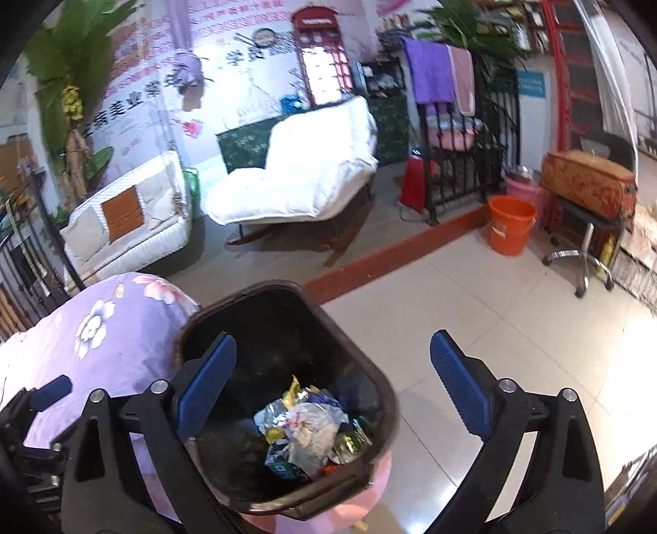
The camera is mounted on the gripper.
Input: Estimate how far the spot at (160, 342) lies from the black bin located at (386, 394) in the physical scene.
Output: About 300 mm.
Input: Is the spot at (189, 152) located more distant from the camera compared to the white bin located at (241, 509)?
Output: I don't see any white bin in this image.
